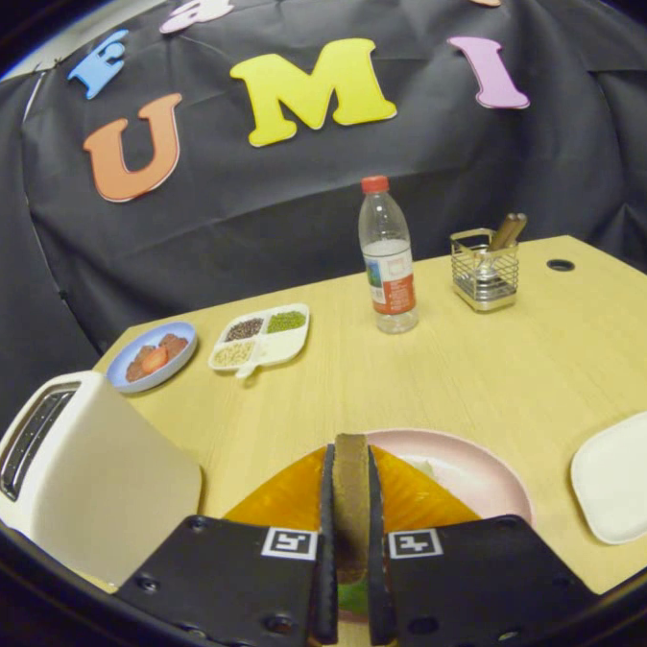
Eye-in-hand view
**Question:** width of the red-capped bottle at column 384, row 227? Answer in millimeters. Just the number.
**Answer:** 59

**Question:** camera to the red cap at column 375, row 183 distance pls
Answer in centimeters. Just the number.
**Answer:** 33.7

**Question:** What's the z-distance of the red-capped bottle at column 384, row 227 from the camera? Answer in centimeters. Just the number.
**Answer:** 35.9

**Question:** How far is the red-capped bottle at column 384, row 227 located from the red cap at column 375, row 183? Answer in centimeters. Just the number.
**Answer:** 6.2

